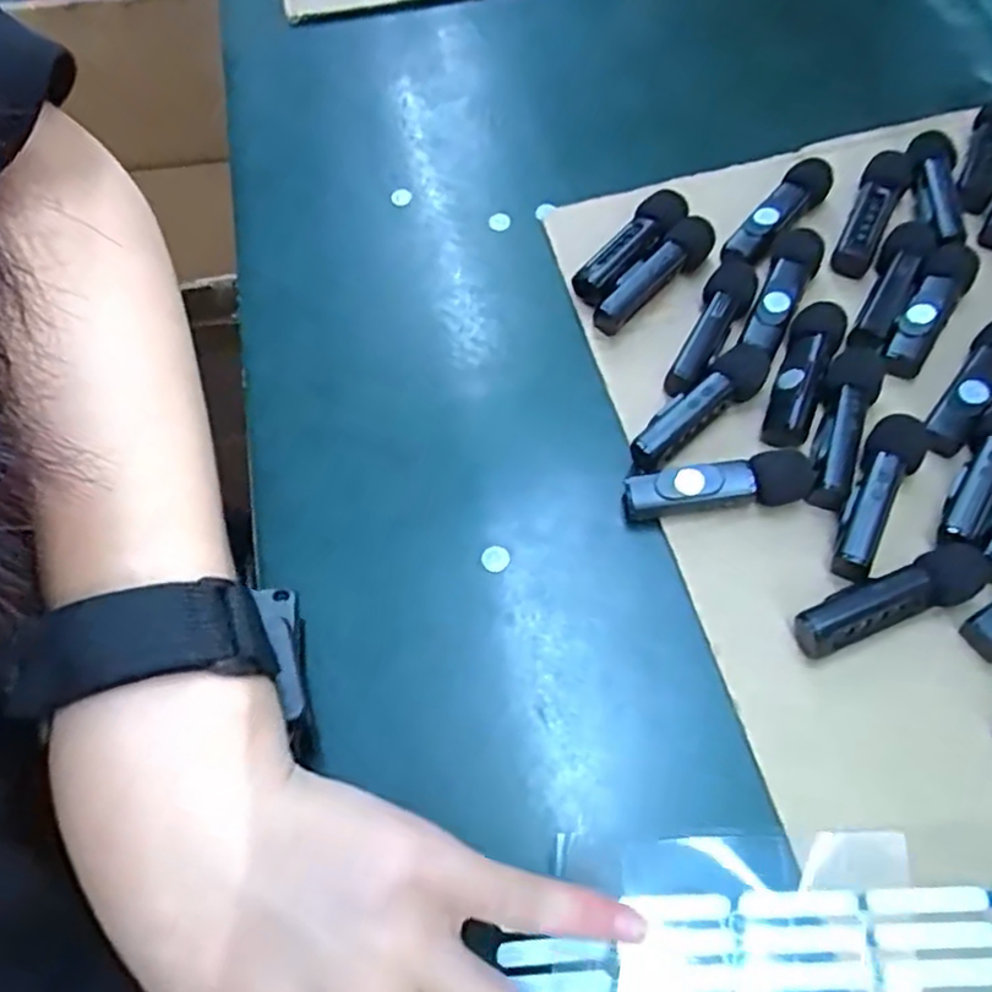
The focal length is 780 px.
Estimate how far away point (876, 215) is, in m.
0.330
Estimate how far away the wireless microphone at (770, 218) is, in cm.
33.2
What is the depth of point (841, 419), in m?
0.282
